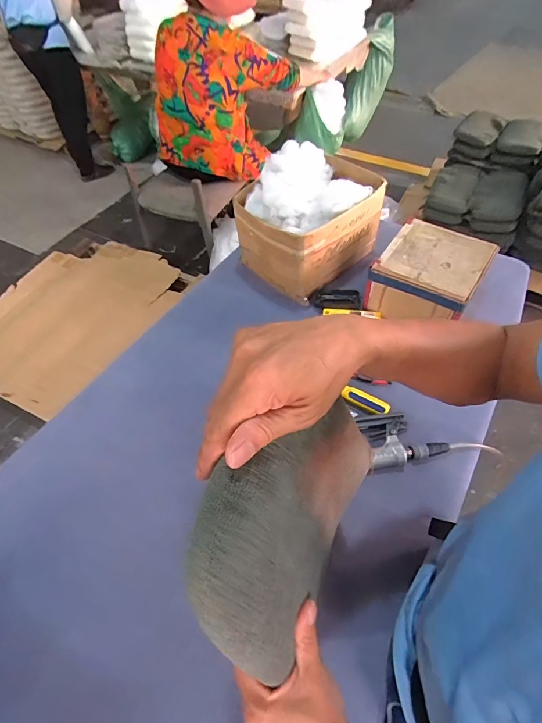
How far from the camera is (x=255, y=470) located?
0.233 meters

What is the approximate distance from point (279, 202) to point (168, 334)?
1.292 ft

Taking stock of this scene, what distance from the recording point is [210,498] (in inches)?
8.59

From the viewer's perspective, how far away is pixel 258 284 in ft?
3.253

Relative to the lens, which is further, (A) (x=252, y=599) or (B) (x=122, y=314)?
(B) (x=122, y=314)

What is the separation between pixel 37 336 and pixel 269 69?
167.2cm

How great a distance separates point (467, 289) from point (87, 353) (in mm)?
1643

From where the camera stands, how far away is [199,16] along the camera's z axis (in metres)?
1.547

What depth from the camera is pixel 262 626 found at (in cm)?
23.0

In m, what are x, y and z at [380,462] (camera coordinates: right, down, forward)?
(0.195, 0.181, 0.659)

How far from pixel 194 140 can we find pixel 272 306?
1.307m

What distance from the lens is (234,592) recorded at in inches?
8.24

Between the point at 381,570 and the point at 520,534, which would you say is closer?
the point at 520,534

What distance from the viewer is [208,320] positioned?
0.894 metres

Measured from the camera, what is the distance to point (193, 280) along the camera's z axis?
1.965m

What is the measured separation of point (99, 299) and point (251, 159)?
3.511ft

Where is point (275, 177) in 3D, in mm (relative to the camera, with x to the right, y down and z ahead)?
(9, -442, 893)

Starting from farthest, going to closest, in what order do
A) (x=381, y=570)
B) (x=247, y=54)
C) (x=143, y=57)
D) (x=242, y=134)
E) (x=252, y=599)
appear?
1. (x=143, y=57)
2. (x=242, y=134)
3. (x=247, y=54)
4. (x=381, y=570)
5. (x=252, y=599)

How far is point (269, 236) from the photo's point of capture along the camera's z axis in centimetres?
82.9

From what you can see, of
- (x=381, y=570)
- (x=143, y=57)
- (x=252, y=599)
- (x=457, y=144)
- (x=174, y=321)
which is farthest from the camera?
(x=143, y=57)

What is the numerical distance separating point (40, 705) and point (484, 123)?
267.6 centimetres

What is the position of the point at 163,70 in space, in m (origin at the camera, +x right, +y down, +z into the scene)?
(-0.502, -1.353, 1.734)

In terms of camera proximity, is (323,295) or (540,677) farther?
(323,295)
